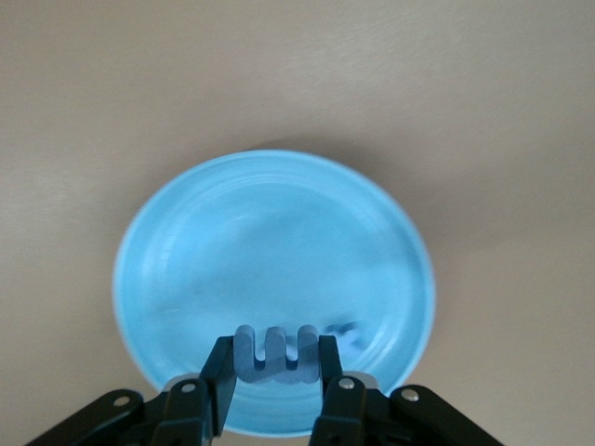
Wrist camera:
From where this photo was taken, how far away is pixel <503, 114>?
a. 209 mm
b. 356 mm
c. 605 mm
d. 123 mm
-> a
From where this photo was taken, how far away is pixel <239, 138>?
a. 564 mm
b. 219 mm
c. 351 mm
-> b
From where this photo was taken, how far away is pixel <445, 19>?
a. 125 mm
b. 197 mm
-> b
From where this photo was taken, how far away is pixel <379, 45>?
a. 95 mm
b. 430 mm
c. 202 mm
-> c
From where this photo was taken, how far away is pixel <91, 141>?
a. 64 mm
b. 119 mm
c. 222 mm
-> c
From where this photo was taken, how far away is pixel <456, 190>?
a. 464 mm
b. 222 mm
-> b
